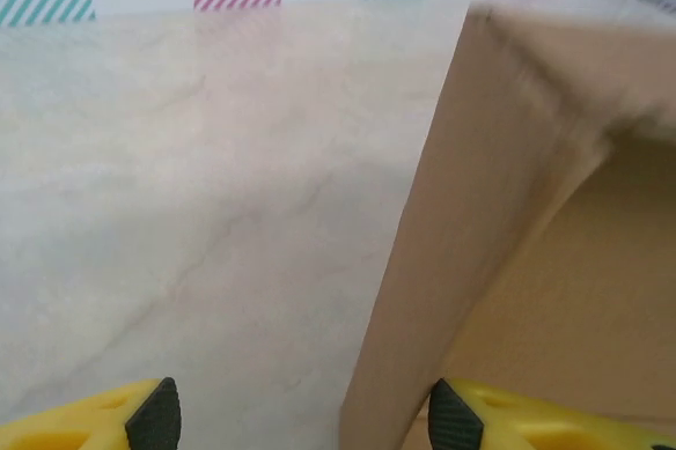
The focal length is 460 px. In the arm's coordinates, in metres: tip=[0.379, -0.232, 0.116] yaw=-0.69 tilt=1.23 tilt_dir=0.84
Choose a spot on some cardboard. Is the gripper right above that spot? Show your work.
Cardboard: pixel (509, 238)
Where the gripper would land: below the image
Offset right in the image ≈ 0.026 m
Offset up in the image ≈ 0.007 m
Image right, in the arm's axes = (cos(yaw), sin(yaw)) = (cos(-0.69), sin(-0.69)) = (0.771, -0.637)
Image up, in the arm's axes = (-sin(yaw), cos(yaw)) = (0.637, 0.771)
Move = offset right × image right + offset up × image up = 0.026 × (0.771, -0.637) + 0.007 × (0.637, 0.771) = (0.025, -0.011) m
Goal = tip + move = (0.379, -0.232) + (0.025, -0.011) = (0.404, -0.243) m
Distance to move = √(0.025² + (-0.011)²) = 0.027 m
Lined up (within 0.02 m)? 0.027 ≥ 0.02, so no
